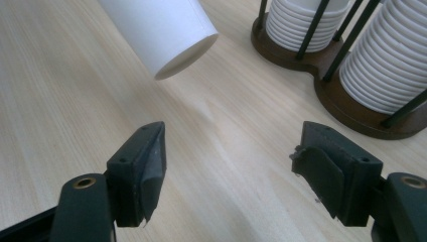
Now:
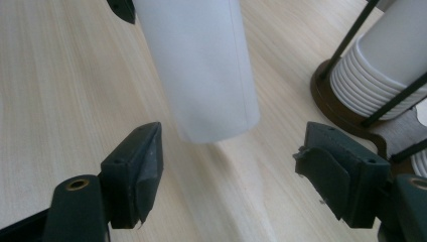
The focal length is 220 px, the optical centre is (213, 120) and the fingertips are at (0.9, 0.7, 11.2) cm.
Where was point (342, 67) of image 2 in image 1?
[270, 12]
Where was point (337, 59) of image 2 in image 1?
[265, 12]
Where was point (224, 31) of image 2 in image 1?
out of view
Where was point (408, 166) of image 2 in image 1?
[337, 83]
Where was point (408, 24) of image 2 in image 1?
out of view
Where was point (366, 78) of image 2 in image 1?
[287, 14]
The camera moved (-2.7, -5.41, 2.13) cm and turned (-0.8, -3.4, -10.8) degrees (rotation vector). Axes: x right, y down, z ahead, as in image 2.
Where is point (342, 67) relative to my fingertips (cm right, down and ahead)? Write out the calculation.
Same point in image 1: (270, 12)
Lens distortion: small
Without the rotation = (270, 12) rotated by (0.8, 3.4, 10.8) degrees = (305, 20)
Disparity in y = 20 - 67 = -47 px
Pixels from centre = 20 - 120 = -100 px
Depth = (focal length * move down - pixels from centre * move ahead) / disparity = (220 * (-5.41) - (-100) * 2.13) / (-47) = (-1190.2 - (-213)) / (-47) = -977.2 / (-47) = 20.8 cm
Right of the camera: about 12.4 cm
Down from the camera: about -5.2 cm
From the fingertips = (right, down, depth) - fingertips = (12.4, -5.2, 20.8) - (0.9, 0.7, 11.2) = (11.5, -5.9, 9.6) cm
Between the fingers? no
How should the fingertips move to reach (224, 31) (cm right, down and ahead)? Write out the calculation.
Same point in image 1: out of view, so can't triangulate
Depth by eye: about 10.3 cm
Right of the camera = (x - centre x) * depth / focal length = (224 - 213) * 10.3 / 220 = 0.5 cm
Down from the camera = (y - centre y) * depth / focal length = (31 - 120) * 10.3 / 220 = -4.2 cm
From the fingertips = (right, down, depth) - fingertips = (0.5, -4.2, 10.3) - (0.9, 0.7, 11.2) = (-0.4, -4.9, -0.9) cm
Between the fingers? no
